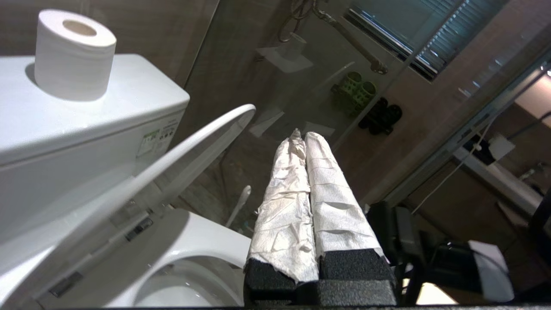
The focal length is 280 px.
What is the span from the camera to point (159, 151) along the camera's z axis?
67.0 cm

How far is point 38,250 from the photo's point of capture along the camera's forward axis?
0.533m

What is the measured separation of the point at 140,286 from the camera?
0.560 metres

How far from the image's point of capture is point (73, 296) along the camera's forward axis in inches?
19.72
